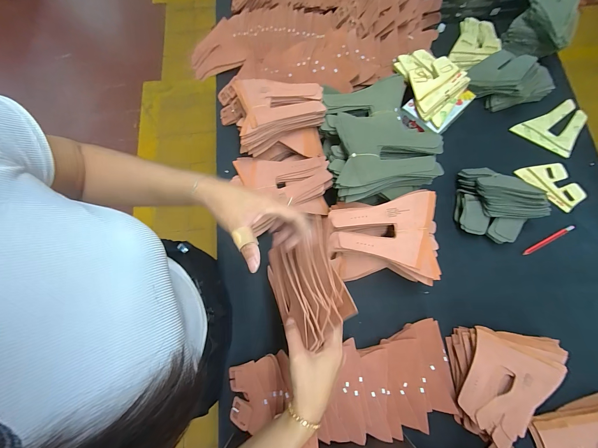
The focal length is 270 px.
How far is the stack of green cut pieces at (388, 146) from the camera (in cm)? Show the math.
Endpoints: (388, 76), (388, 200)
Real size ≈ 27.7 cm
Size in the image = 200 − 76 = 124 px
Depth = focal length × real size ÷ size in the image = 270 × 27.7 ÷ 124 = 60.3 cm
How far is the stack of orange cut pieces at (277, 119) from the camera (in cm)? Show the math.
Endpoints: (239, 121), (323, 121)
Real size ≈ 19.4 cm
Size in the image = 323 − 239 = 84 px
Depth = focal length × real size ÷ size in the image = 270 × 19.4 ÷ 84 = 62.4 cm
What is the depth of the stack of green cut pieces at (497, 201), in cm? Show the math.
Endpoints: (454, 208), (551, 208)
Real size ≈ 22.0 cm
Size in the image = 551 − 454 = 97 px
Depth = focal length × real size ÷ size in the image = 270 × 22.0 ÷ 97 = 61.2 cm
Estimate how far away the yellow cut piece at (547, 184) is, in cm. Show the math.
Endpoints: (516, 169), (571, 211)
Real size ≈ 17.3 cm
Size in the image = √((571 − 516)² + (211 − 169)²) = 69 px
Depth = focal length × real size ÷ size in the image = 270 × 17.3 ÷ 69 = 67.7 cm
